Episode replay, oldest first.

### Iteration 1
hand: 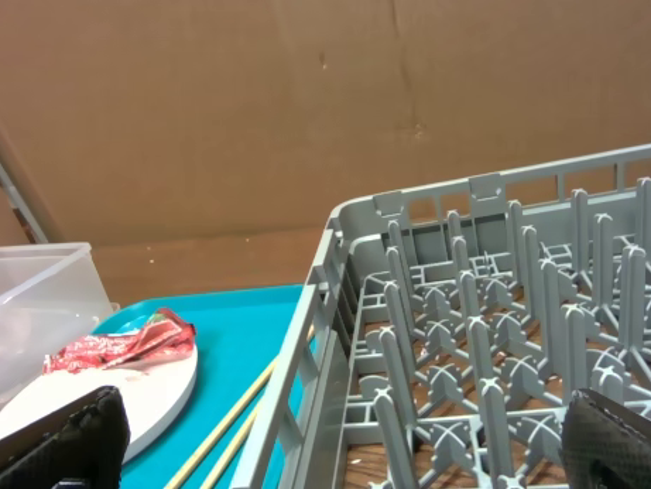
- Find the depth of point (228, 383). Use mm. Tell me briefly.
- That's 409 mm.

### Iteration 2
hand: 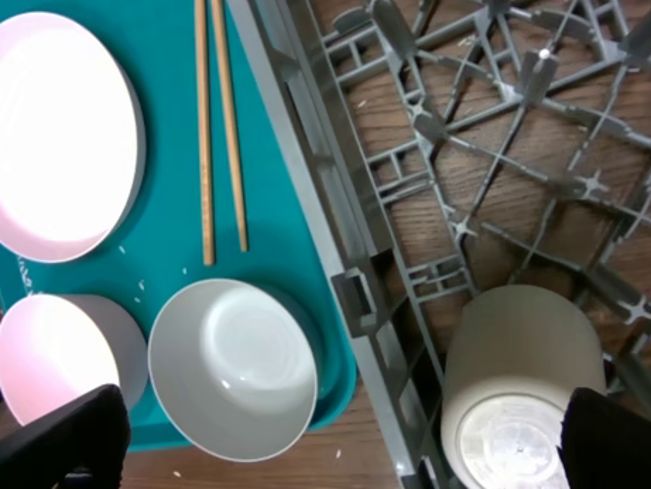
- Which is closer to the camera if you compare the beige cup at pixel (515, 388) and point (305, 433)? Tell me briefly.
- The beige cup at pixel (515, 388) is nearer the lens.
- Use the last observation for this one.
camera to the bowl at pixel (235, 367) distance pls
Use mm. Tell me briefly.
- It's roughly 336 mm from the lens.
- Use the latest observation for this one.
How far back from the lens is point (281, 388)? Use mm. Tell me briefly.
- That's 325 mm.
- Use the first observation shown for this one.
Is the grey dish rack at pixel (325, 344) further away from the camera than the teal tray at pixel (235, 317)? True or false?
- False
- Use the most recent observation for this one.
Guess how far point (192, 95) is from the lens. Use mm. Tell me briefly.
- Its depth is about 327 mm.
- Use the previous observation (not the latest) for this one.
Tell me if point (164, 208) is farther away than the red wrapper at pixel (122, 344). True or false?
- True
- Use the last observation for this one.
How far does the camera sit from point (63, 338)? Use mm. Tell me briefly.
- Estimated at 377 mm.
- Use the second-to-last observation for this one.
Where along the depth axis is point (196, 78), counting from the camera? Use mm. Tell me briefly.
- 661 mm or so.
